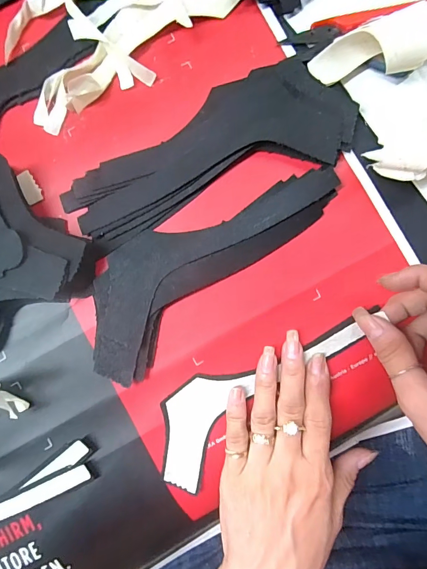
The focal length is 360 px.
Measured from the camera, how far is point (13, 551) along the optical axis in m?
0.251

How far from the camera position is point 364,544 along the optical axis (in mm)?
351

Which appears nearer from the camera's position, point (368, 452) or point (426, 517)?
point (368, 452)

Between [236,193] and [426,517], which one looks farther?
[426,517]

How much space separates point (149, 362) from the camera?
253 mm

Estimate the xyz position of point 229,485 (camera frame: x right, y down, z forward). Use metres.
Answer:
(0.011, 0.133, 0.237)

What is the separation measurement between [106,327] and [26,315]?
6.3 centimetres

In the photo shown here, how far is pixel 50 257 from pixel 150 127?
0.117 m

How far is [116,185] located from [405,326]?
0.219m

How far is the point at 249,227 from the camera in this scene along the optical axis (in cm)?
24.7

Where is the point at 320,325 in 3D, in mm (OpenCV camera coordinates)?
(76, 29, 255)

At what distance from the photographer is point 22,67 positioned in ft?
0.852

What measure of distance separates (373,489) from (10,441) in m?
0.352

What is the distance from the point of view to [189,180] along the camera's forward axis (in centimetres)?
25.1

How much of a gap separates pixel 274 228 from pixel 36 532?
273mm

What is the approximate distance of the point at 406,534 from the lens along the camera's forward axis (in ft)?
1.201

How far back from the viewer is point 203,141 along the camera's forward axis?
248mm

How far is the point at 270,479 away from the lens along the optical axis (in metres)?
0.227

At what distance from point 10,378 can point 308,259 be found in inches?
9.09

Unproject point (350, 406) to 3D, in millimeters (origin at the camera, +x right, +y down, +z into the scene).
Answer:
(97, 86, 256)

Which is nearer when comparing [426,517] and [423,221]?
[423,221]
